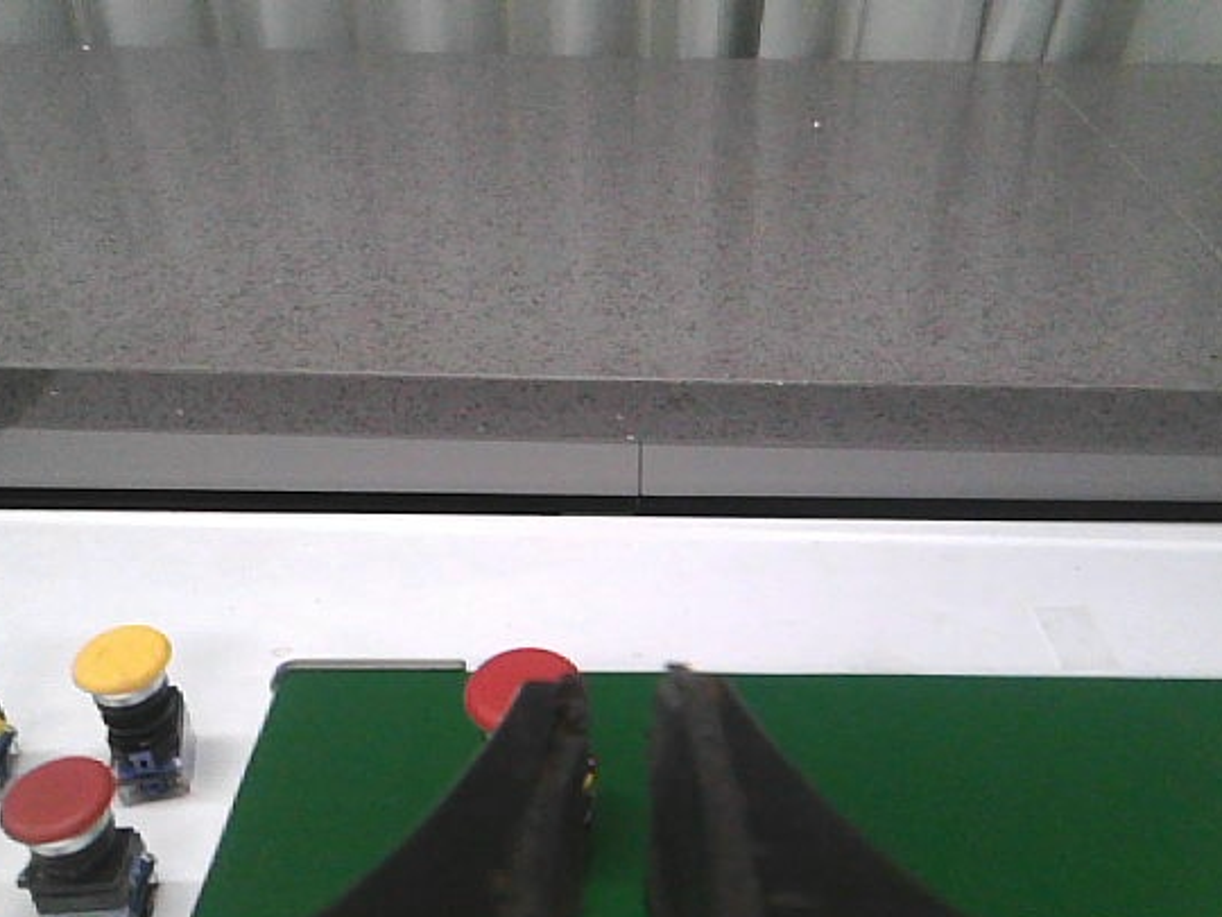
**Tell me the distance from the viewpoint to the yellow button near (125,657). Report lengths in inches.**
17.9

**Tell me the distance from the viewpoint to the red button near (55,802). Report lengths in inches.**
15.6

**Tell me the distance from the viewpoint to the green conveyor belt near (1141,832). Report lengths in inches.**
15.7

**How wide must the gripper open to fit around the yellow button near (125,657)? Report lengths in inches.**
1.4

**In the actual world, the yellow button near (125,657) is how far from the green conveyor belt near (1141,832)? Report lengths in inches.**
15.6

